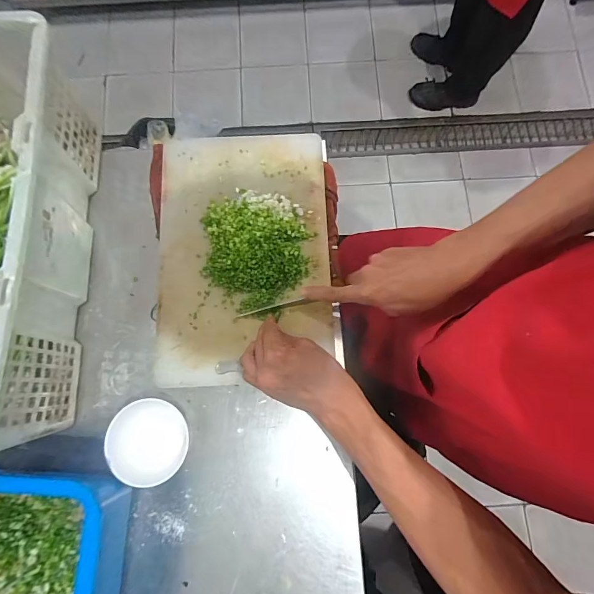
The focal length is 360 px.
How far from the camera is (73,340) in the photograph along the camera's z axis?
1.500 ft

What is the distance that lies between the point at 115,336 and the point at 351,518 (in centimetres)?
37.0

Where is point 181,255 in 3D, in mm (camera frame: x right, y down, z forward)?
(-157, -57, 493)

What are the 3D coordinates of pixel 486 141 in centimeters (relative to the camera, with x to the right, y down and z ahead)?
(84.8, -69.7, 162.7)

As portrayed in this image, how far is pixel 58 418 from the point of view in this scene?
1.367 feet

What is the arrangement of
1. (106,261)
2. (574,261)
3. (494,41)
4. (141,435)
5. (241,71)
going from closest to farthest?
(574,261), (141,435), (106,261), (494,41), (241,71)

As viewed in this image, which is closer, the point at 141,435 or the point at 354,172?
the point at 141,435

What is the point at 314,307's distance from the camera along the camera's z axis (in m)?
0.477

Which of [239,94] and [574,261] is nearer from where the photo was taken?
[574,261]

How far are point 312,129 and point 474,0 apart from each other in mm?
739

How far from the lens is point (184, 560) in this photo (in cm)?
42.0

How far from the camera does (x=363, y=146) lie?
163.4 cm

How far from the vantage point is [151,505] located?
1.421 feet

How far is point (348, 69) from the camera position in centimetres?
161.1

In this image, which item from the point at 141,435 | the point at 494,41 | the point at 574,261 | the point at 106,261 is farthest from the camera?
the point at 494,41

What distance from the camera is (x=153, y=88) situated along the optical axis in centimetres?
168.6

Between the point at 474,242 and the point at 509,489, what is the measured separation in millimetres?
265

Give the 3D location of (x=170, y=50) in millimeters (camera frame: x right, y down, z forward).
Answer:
(-600, -1167, 1718)

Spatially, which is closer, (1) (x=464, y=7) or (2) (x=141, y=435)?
(2) (x=141, y=435)

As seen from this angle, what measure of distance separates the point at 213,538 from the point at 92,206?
46.2 cm

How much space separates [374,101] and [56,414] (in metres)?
1.693

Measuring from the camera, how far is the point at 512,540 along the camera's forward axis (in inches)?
12.00

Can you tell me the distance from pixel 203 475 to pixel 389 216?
1282mm
